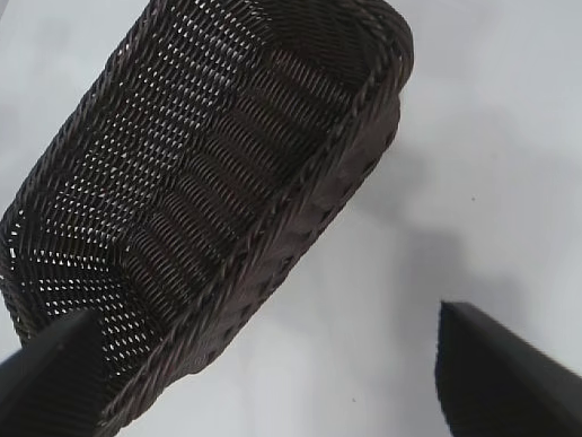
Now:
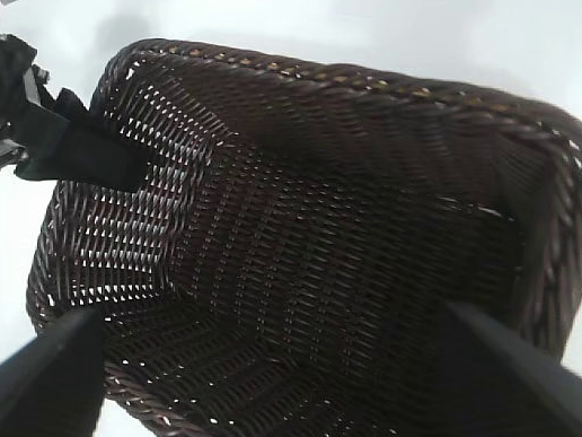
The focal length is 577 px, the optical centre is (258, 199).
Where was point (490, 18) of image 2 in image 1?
[489, 41]
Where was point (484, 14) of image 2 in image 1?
[484, 36]
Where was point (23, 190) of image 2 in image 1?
hidden
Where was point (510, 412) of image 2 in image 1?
on the gripper
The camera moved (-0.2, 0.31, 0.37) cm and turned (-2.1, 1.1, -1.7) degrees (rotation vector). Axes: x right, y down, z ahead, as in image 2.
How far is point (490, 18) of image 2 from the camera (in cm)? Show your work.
Same point in image 1: (489, 41)
Lens distortion: small
With the camera's turn undone = (489, 41) rotated by (2.1, -1.1, 1.7) degrees = (483, 26)
Parallax in y = 26 - 18 = 8 px, too small to triangulate
Depth ≈ 34.7 cm
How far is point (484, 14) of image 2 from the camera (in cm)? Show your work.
Same point in image 1: (484, 36)
Lens distortion: small
With the camera's turn undone = (484, 36) rotated by (2.1, -1.1, 1.7) degrees = (479, 21)
Parallax in y = 21 - 14 = 7 px, too small to triangulate
Depth ≈ 35.0 cm
